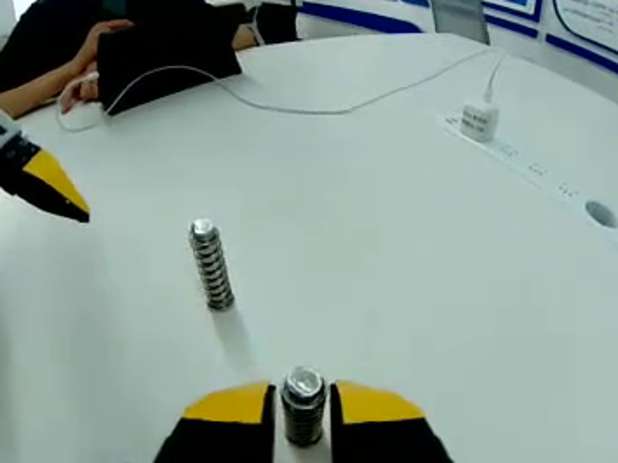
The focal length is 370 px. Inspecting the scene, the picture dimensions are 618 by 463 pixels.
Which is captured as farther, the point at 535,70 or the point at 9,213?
the point at 535,70

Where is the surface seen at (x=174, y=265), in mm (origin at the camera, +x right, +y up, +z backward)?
(-88, -23, -229)

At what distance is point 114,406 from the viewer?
0.151 meters

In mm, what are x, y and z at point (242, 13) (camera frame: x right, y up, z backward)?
(-99, 326, -472)

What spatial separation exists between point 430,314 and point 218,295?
0.396 ft

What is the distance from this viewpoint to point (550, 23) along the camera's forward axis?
1.456 m

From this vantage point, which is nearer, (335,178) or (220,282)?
(220,282)

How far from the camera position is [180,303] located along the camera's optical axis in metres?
0.205

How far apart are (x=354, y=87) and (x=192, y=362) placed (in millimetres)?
432

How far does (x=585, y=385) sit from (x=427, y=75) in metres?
0.539

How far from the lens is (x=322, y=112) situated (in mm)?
418

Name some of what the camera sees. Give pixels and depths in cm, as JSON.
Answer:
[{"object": "spring", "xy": [300, 397], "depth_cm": 10.9}]

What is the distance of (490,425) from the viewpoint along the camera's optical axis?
0.478ft

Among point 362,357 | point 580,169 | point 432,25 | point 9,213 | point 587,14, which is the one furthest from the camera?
point 432,25

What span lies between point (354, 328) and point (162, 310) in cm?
11.1

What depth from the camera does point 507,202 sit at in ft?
0.928

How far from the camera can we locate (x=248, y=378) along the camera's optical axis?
0.170 m

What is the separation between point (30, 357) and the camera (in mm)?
164
